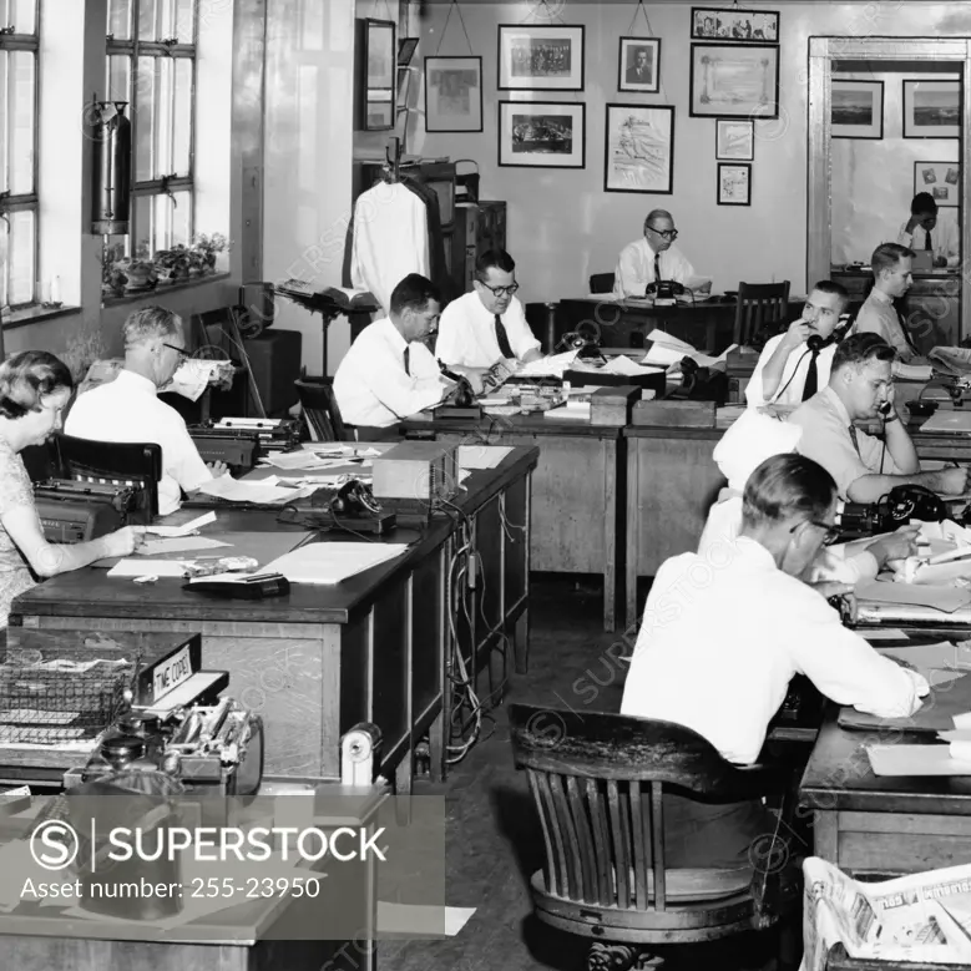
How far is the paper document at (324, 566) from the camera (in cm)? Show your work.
Edges: (259, 572), (407, 546)
Physical size ≈ 39.6 cm
Size in the image = √((407 - 259)² + (572 - 546)²) = 150 px
Focal length ≈ 1800 px
Depth = focal length · physical size / size in the image = 1800 · 39.6 / 150 = 475.2 cm
